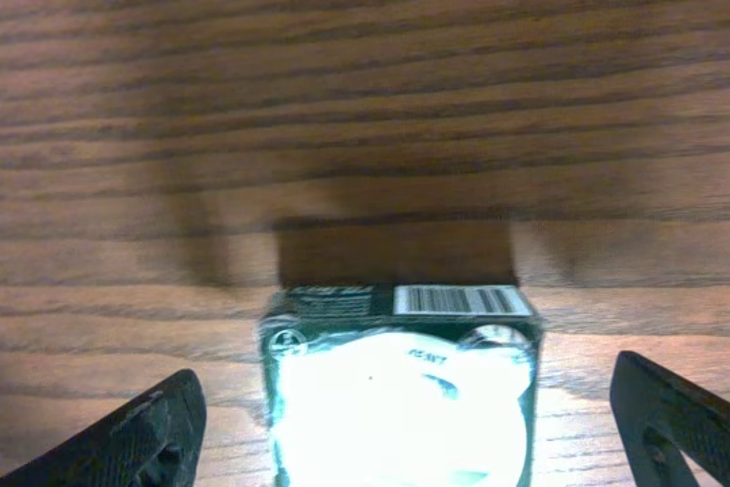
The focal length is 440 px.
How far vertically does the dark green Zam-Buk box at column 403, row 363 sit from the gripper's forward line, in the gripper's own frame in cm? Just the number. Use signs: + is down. -1.1
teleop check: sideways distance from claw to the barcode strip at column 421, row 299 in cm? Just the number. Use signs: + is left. -0.6
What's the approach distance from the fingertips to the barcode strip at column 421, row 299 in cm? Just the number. 1.6
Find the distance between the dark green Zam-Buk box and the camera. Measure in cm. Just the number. 9.0
